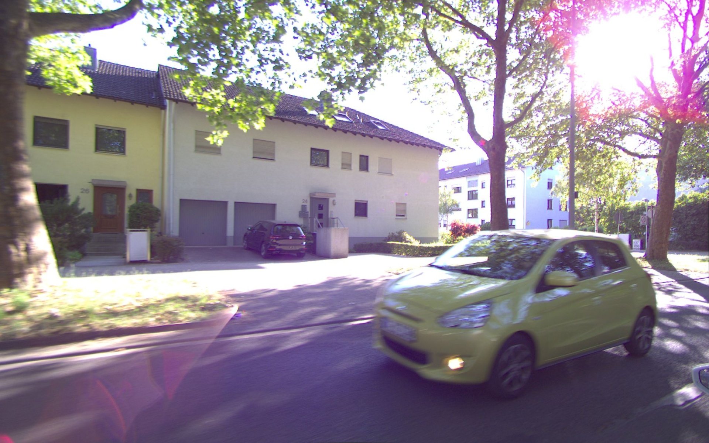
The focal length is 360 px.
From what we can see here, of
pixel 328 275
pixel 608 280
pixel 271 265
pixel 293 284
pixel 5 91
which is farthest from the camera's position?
pixel 271 265

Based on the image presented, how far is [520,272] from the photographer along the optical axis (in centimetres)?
391

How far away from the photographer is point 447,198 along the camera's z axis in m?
40.0

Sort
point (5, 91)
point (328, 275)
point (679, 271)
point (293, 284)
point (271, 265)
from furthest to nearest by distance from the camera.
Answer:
point (679, 271) > point (271, 265) > point (328, 275) > point (293, 284) > point (5, 91)

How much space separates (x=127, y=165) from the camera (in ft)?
56.1

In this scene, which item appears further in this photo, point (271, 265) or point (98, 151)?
point (98, 151)

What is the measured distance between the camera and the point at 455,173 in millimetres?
59687

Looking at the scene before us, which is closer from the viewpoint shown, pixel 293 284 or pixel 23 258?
pixel 23 258

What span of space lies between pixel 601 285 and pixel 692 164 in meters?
36.4

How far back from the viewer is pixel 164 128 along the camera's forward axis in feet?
55.7

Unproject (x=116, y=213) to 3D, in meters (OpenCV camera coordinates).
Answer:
(-11.21, -0.46, 16.93)

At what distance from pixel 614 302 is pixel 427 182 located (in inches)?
846

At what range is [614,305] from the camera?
4137 mm

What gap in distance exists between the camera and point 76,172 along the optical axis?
16.1 metres

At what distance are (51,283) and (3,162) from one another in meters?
1.89

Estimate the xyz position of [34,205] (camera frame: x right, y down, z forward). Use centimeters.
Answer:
(-517, -29, 582)

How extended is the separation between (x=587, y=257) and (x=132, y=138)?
19014 millimetres

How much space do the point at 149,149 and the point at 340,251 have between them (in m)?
10.5

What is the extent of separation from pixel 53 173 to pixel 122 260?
7.24 meters

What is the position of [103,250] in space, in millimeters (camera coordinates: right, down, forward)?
(-10387, 1052, 14889)

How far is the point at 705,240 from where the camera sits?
111 feet

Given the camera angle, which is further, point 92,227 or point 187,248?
point 92,227

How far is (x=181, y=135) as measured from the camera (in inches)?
669
